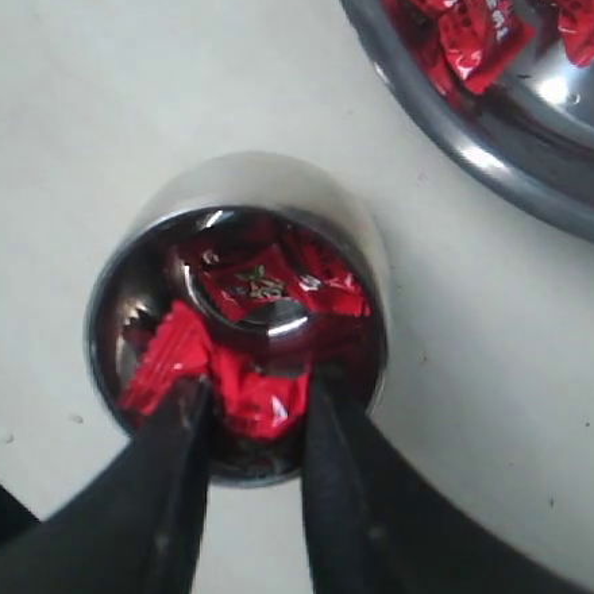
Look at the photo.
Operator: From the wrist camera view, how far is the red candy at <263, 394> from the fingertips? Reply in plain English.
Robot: The gap is 0.3 inches.
